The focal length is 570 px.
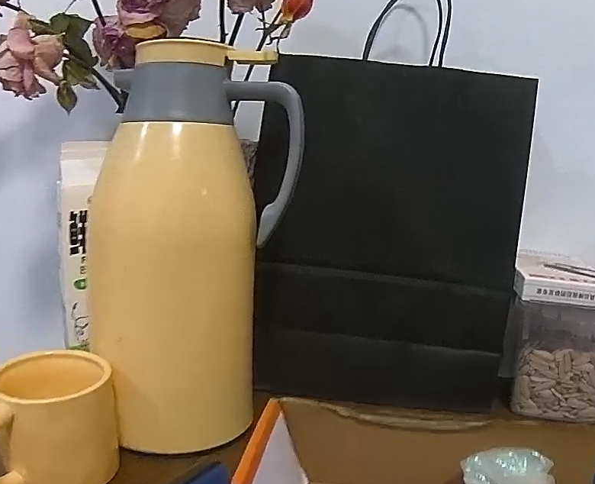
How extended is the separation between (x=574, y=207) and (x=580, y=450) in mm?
337

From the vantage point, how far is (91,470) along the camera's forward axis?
0.361 meters

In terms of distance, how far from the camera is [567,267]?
0.518 meters

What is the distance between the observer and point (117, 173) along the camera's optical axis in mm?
408

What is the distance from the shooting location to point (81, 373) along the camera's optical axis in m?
0.414

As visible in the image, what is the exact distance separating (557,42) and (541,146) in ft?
0.410

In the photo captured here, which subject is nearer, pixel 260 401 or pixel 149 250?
pixel 149 250

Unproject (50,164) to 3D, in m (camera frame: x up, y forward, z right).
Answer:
(0.107, 0.692, -0.324)

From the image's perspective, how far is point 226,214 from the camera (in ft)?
1.385

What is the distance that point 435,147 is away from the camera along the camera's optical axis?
509 millimetres

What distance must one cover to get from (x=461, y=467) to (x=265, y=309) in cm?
27.1

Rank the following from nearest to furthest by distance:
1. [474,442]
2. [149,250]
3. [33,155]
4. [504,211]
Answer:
[474,442], [149,250], [504,211], [33,155]

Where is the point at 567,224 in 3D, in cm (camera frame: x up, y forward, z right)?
(2.7, 60.0, 30.5)

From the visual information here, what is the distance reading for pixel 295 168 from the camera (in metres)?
0.427

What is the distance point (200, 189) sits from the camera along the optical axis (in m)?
0.410

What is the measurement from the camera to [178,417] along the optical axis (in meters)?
0.415

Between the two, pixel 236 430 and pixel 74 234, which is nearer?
pixel 236 430

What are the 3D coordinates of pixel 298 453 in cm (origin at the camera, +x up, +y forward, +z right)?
(-14.5, 37.5, -0.2)

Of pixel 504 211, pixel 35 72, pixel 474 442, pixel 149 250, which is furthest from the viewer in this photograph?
pixel 504 211

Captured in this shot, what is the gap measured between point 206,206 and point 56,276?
1.313 ft

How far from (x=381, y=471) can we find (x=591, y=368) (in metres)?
0.258

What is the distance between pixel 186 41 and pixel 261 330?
284mm

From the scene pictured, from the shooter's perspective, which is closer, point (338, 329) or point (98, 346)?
point (98, 346)
